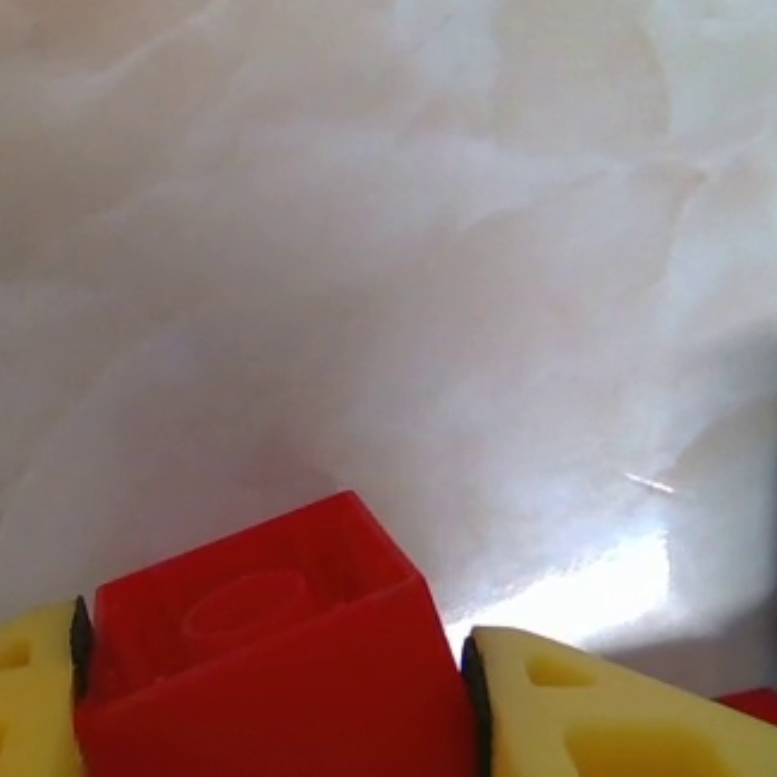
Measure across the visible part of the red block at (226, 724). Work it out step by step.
True size: about 3.1 cm
Opposite edges: (94, 776), (446, 640)
Apparent size = sqrt((446 - 94)^2 + (776 - 640)^2) = 377 px
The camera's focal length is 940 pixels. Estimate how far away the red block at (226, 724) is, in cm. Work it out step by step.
Depth = focal length * true size / apparent size = 940 * 3.1 / 377 = 7.7 cm
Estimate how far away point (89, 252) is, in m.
0.10
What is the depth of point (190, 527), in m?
0.11
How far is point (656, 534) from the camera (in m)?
0.12
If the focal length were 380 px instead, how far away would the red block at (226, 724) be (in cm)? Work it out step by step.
Depth = focal length * true size / apparent size = 380 * 3.1 / 377 = 3.1 cm
